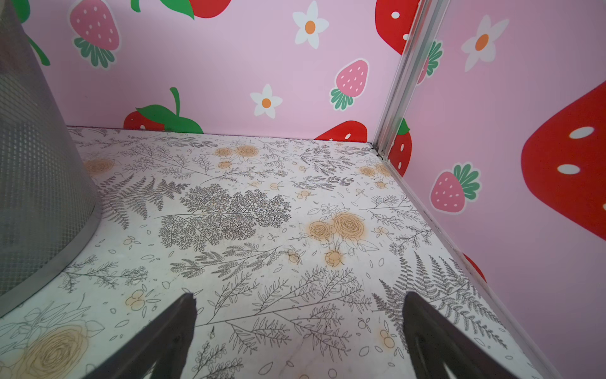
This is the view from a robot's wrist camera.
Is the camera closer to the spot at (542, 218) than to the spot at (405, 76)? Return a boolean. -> true
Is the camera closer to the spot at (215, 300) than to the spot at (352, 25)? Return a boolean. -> true
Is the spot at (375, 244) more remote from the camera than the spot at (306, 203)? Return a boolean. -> false
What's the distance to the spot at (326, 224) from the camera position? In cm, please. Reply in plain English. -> The z-distance from the camera to the spot at (326, 224) is 27.6 centimeters.
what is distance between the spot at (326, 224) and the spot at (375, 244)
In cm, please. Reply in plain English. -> distance from the spot at (326, 224) to the spot at (375, 244) is roughly 6.3 centimeters
